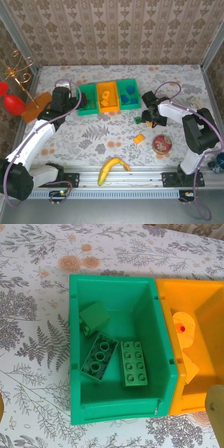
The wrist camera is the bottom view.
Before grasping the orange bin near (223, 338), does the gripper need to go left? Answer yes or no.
No
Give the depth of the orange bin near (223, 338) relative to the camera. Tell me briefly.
Roughly 12.1in.
